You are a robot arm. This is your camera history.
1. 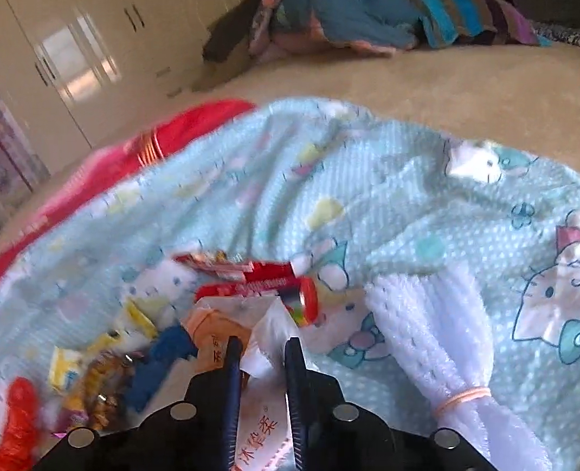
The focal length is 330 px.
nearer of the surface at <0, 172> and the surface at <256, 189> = surface at <256, 189>
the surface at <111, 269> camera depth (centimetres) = 31.9
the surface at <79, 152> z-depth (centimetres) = 221.0
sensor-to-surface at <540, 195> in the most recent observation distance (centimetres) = 20.7
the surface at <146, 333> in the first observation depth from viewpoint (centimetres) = 23.7
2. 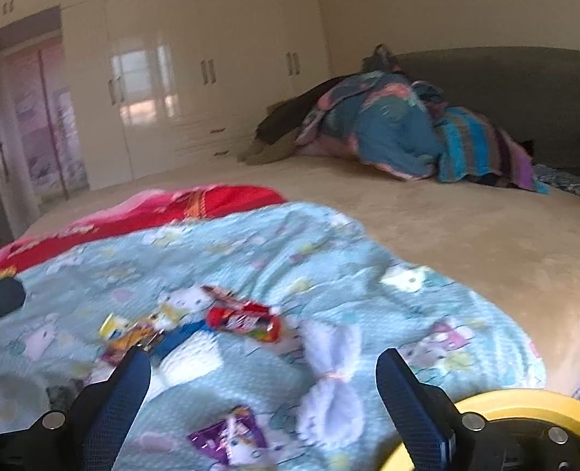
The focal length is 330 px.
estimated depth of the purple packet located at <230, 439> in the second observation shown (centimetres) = 24.2
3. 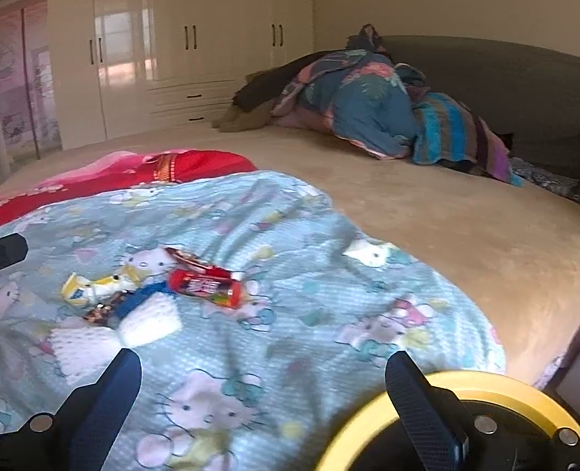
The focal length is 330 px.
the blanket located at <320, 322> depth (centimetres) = 33.7
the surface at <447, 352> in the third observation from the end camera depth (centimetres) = 13.5
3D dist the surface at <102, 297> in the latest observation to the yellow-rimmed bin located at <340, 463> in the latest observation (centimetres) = 33.8
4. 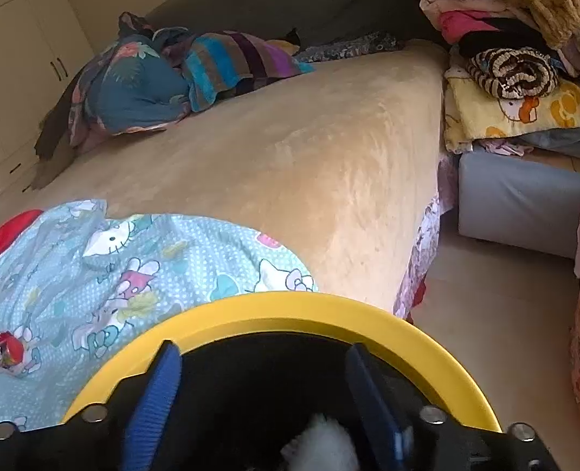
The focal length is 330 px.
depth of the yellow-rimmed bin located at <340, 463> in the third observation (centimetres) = 18.5
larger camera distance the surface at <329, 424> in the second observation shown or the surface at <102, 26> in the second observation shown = surface at <102, 26> in the second observation shown
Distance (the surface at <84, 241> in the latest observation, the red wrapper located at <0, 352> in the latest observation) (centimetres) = 20.6
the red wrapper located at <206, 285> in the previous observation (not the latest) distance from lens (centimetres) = 38.8
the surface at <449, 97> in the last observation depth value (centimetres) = 68.2
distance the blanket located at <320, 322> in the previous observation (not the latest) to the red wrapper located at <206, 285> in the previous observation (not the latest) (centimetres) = 14.6
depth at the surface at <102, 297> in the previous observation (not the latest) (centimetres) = 36.7
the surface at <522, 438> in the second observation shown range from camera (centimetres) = 19.7
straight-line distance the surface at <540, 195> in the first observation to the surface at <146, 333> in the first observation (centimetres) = 33.3
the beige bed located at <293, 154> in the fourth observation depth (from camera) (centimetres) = 47.2
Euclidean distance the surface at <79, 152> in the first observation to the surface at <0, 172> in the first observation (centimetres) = 126.6
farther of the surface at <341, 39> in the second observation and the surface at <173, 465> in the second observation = surface at <341, 39> in the second observation
